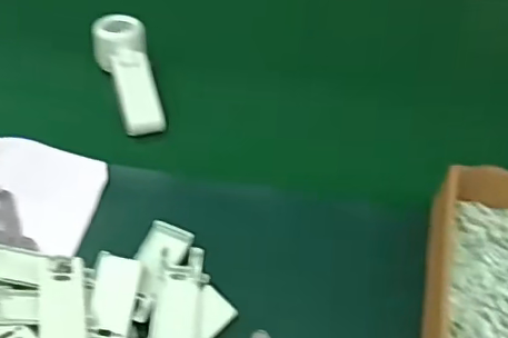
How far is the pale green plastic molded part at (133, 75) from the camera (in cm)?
71.9
